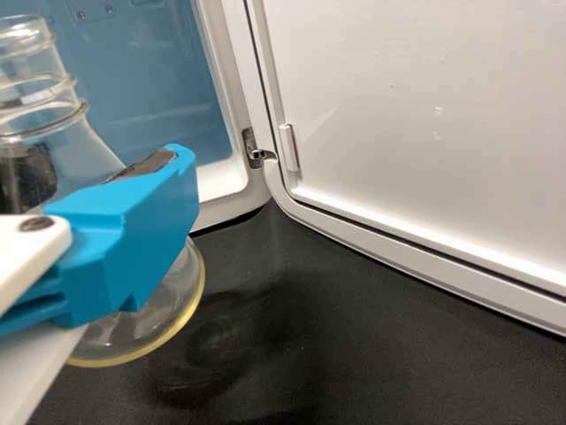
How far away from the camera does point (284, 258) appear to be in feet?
0.90

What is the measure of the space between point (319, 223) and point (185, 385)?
0.452 feet

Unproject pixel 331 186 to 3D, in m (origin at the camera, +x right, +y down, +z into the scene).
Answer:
(0.035, -0.018, 0.259)

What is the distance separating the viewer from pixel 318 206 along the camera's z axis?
10.60 inches

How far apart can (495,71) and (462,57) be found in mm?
15

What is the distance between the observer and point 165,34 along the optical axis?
446mm

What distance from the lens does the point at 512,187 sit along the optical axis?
0.16m

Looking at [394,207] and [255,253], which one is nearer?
[394,207]

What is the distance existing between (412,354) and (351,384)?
0.109 feet

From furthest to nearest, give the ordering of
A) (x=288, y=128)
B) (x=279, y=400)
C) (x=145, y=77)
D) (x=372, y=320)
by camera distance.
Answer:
1. (x=145, y=77)
2. (x=288, y=128)
3. (x=372, y=320)
4. (x=279, y=400)

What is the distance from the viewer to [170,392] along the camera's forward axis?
0.20 metres

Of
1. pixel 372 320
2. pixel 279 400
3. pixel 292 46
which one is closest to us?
pixel 279 400

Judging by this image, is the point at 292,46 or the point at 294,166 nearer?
the point at 292,46

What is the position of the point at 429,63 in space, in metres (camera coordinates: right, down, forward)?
(0.065, -0.065, 0.168)

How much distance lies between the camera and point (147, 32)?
0.44m

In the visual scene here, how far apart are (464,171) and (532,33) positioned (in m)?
0.06

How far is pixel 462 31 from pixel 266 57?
0.13m

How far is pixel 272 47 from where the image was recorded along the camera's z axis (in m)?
0.24

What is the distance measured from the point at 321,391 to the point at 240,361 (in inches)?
1.89

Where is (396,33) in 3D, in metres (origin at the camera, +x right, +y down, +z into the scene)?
(0.053, -0.081, 0.175)

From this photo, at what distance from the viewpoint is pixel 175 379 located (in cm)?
20.7

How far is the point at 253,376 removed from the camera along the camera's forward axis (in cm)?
19.7

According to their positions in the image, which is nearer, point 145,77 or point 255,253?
point 255,253
